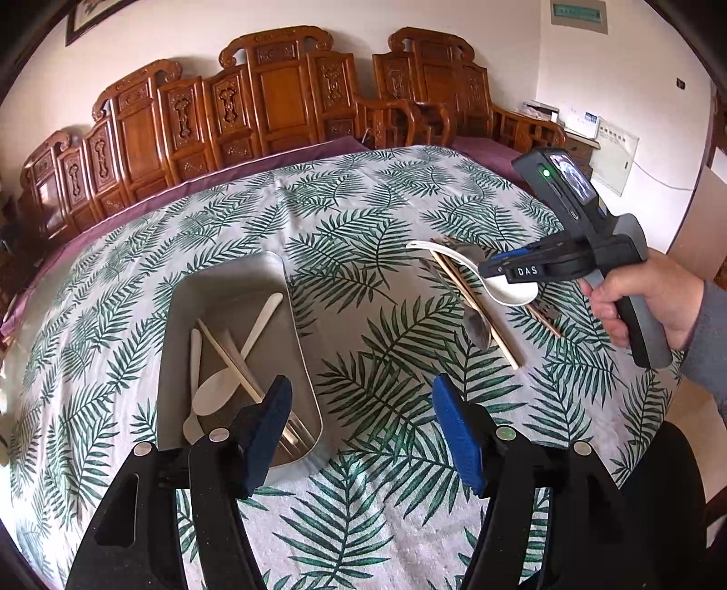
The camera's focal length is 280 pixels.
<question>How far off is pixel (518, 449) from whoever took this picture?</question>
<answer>Approx. 6.8 centimeters</answer>
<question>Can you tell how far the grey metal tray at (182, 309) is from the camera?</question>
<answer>Approx. 24.5 centimeters</answer>
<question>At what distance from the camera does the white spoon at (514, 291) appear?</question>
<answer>Approx. 28.3 centimeters</answer>
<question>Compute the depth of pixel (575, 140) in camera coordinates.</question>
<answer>Approx. 100.1 centimeters</answer>
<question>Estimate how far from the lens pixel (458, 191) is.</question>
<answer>Approx. 48.1 centimeters</answer>
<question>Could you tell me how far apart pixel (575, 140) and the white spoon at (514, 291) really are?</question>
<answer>Approx. 155.2 centimeters</answer>
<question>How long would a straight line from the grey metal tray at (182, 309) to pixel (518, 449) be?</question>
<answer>Approx. 29.6 centimeters</answer>
